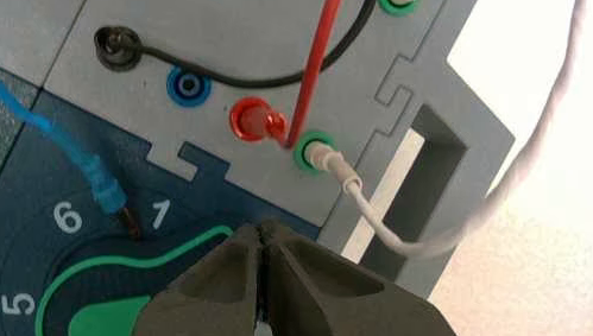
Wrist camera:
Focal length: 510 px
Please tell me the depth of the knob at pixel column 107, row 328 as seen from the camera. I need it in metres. 0.135 m.
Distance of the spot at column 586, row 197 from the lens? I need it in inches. 11.8 in.
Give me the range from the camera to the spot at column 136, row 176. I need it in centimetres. 15.1 cm.
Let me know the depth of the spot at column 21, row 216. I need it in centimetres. 14.4 cm.
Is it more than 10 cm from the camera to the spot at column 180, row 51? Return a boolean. True
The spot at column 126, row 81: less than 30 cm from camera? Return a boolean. True
